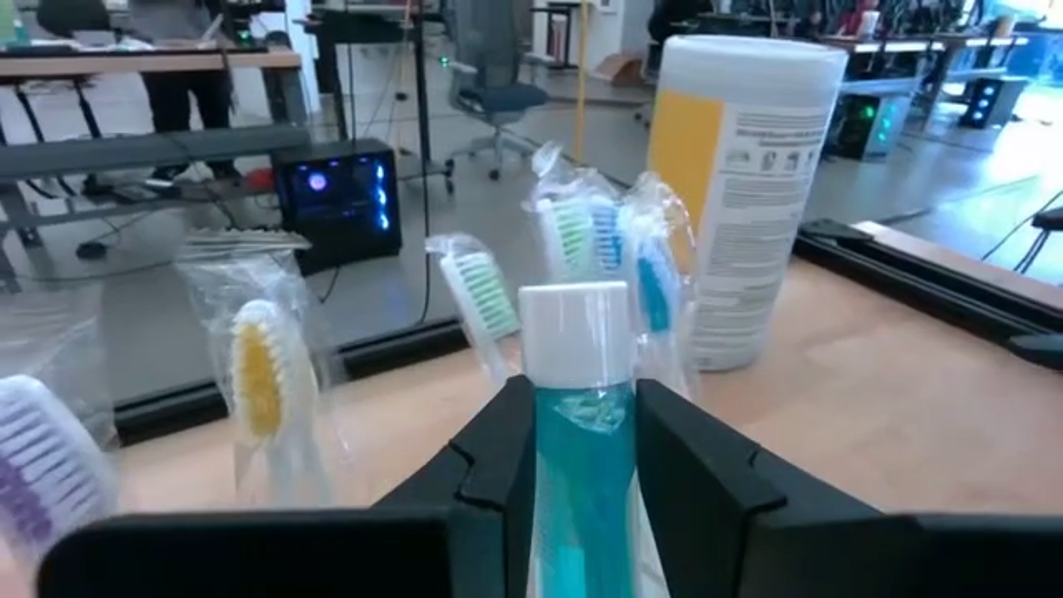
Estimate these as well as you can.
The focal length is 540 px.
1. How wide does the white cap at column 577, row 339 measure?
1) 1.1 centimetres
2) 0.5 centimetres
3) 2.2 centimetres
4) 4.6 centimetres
3
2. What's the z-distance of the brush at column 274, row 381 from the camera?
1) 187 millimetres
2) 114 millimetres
2
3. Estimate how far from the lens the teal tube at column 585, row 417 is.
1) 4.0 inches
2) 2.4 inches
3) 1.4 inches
1
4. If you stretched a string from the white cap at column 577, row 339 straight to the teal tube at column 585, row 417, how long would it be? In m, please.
0.015 metres
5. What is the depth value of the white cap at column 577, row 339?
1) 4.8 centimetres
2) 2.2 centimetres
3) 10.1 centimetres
3
